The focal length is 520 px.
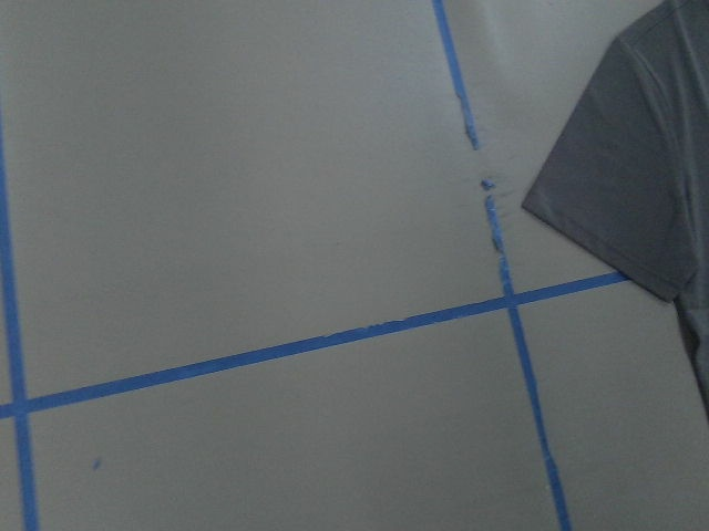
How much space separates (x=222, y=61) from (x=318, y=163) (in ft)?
0.41

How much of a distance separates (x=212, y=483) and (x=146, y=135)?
28.9 centimetres

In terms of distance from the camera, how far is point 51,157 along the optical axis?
16.51 inches

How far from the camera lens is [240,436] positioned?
1.335 feet

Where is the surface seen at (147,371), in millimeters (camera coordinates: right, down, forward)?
(-162, 81, 404)

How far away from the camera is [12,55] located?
42.9 cm

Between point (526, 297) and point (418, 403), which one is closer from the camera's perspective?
point (418, 403)

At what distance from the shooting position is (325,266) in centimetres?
44.1

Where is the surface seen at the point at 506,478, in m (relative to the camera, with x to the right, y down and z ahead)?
(0.128, 0.178, 0.436)

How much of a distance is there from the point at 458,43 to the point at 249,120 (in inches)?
8.57

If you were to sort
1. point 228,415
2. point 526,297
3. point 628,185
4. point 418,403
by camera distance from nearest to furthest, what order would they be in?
point 228,415
point 418,403
point 526,297
point 628,185

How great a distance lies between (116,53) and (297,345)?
0.971 ft

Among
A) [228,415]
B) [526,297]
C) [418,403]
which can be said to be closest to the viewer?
[228,415]

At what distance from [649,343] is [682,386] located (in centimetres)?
5.0

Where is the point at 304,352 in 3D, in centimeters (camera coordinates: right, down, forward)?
(-4.2, 6.9, 42.6)

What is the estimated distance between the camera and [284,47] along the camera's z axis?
1.544 ft

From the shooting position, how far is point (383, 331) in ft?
1.44

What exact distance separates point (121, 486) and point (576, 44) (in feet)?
1.90

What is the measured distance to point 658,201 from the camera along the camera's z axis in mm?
507

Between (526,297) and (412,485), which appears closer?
(412,485)

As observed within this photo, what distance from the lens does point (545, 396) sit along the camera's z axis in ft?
1.49

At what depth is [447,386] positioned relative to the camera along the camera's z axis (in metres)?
0.44

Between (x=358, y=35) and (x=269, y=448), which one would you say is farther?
(x=358, y=35)
